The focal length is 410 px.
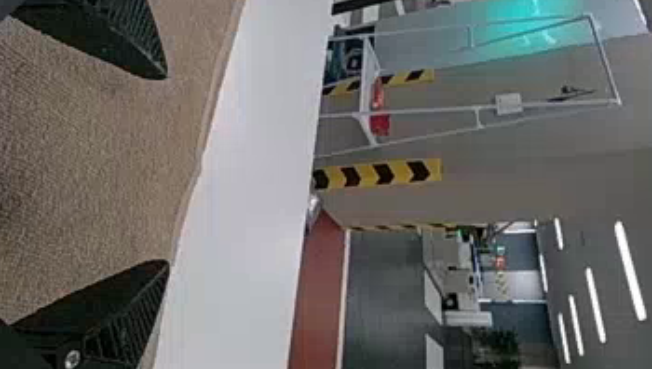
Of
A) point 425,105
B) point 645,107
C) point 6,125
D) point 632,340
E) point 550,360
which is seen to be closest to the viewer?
point 6,125

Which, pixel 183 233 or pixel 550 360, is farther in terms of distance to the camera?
pixel 550 360

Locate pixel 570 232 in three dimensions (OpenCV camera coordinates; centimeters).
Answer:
(517.5, 100.0, 857.5)

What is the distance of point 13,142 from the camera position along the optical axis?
177 mm

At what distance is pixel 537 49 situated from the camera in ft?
7.22

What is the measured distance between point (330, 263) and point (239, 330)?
2.50m

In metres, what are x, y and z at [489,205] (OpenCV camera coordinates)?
(0.964, 0.125, 2.402)

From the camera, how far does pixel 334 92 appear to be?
2.57 m

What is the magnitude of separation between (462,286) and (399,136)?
22.004ft

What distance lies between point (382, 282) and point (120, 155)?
4007 mm

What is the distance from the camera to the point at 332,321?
2.74 m

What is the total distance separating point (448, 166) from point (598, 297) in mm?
6845

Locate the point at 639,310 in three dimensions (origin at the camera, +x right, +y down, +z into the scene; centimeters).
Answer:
(386.9, 154.8, 503.8)

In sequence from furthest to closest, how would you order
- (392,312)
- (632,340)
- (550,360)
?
(550,360), (632,340), (392,312)

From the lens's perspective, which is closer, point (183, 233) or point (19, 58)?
point (19, 58)

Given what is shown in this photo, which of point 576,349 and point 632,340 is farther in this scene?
point 576,349

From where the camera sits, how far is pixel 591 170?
195.0 cm

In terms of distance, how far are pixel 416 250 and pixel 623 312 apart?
3.02 meters

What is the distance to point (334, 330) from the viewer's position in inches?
109.07

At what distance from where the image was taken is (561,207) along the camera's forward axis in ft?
7.66

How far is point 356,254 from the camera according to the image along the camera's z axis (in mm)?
3371

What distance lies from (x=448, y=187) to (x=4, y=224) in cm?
221.1

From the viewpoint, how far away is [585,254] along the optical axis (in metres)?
7.68
